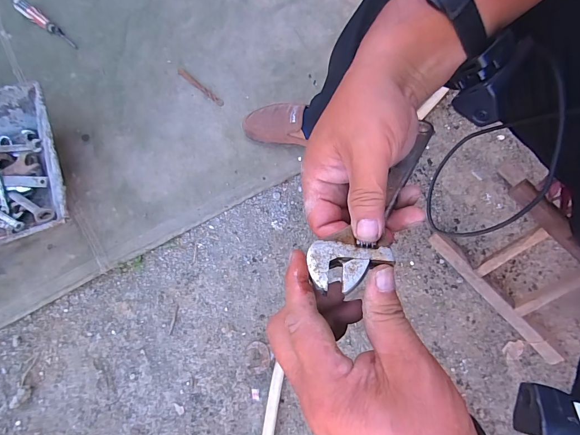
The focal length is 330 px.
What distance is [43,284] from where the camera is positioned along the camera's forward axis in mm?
665

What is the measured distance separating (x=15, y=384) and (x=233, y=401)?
1.305ft

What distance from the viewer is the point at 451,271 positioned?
68.2 centimetres

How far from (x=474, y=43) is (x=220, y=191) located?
22.04 inches

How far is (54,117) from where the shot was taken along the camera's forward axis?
748 millimetres

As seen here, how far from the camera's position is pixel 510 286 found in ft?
2.257

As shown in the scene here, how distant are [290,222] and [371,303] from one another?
0.525 meters

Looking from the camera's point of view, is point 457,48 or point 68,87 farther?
point 68,87

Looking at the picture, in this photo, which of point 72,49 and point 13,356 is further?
point 72,49

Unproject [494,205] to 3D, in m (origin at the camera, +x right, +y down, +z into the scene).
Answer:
(0.452, -0.027, 0.727)

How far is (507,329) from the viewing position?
2.194ft

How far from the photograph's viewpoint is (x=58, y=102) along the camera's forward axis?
760 mm

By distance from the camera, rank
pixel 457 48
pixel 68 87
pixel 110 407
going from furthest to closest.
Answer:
pixel 68 87 → pixel 110 407 → pixel 457 48

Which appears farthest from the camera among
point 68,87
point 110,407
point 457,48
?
point 68,87

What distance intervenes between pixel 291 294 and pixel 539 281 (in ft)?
2.360

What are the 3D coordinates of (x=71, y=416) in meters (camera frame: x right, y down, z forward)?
(-0.396, 0.361, 0.617)

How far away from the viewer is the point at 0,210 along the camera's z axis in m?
0.662

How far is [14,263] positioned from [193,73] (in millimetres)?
538

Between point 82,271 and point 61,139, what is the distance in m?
0.292

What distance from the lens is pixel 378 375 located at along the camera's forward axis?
0.176 m

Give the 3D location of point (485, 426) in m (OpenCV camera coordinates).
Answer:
(0.377, 0.403, 0.633)

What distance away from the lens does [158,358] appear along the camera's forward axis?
2.133ft

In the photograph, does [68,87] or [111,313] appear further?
[68,87]
